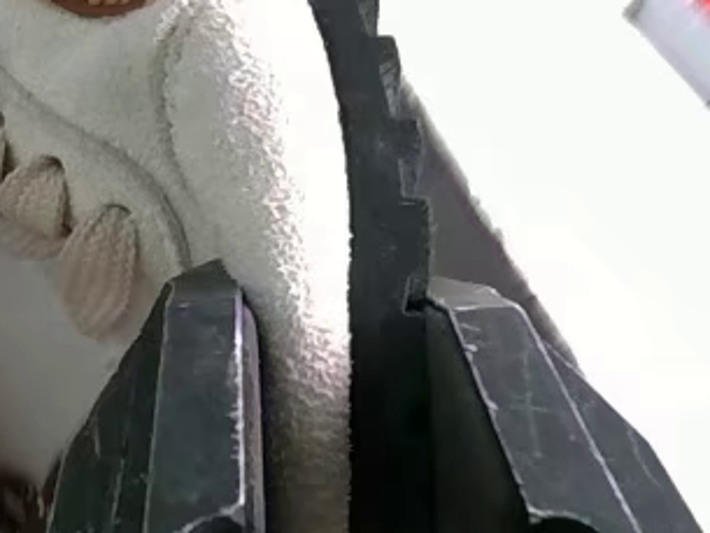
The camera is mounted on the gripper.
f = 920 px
Is point [436, 510] nearer to the point the photo was taken from than point [66, 145]? Yes or no?
Yes
Need depth of point [166, 271] from the camera. (in centimeters) Number only.
10.4
point [8, 43] vs point [338, 343], which is further away
point [8, 43]
Distance between point [166, 271] and point [338, 343] please
(in centimeters) Number only.
2.7
